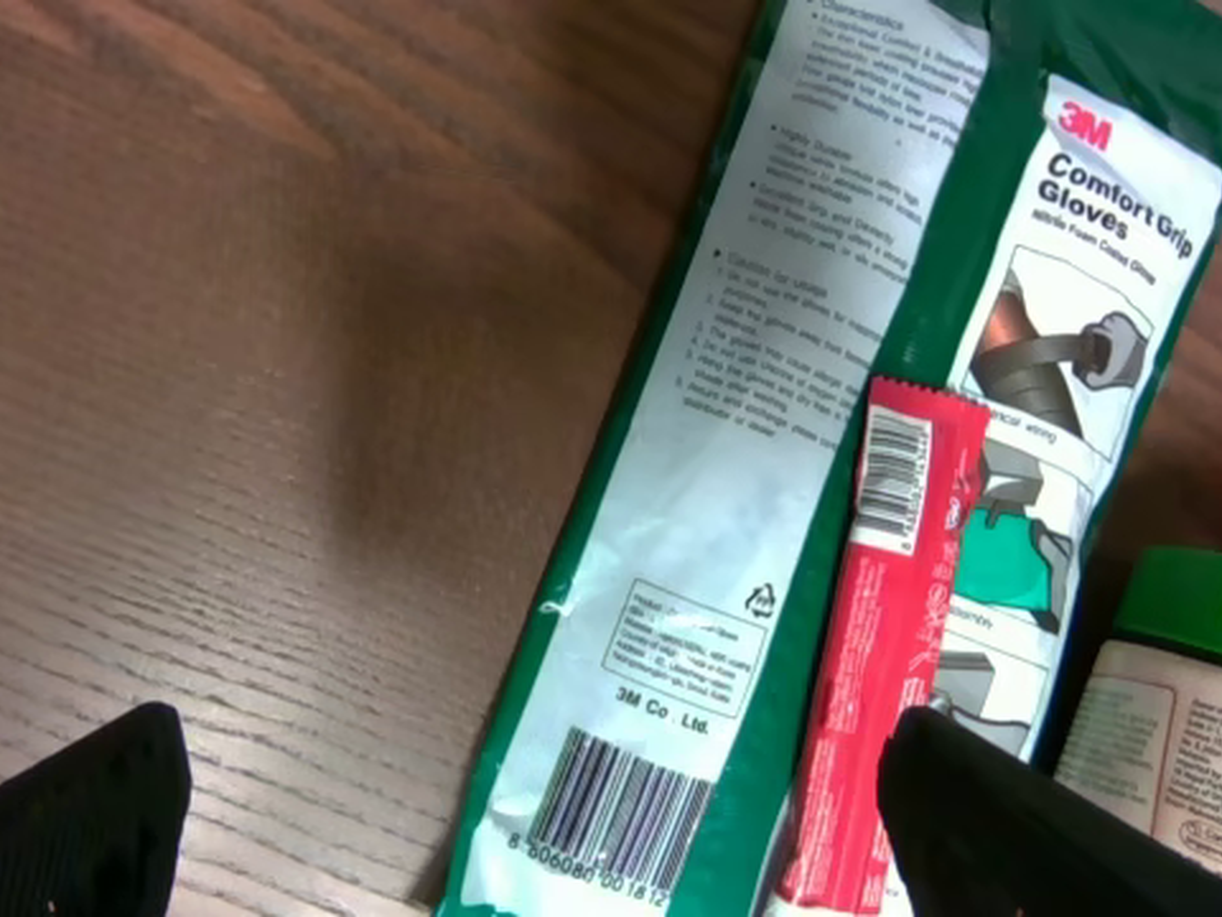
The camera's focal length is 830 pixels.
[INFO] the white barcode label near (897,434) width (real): 1.5 cm
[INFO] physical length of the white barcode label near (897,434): 3.1 cm
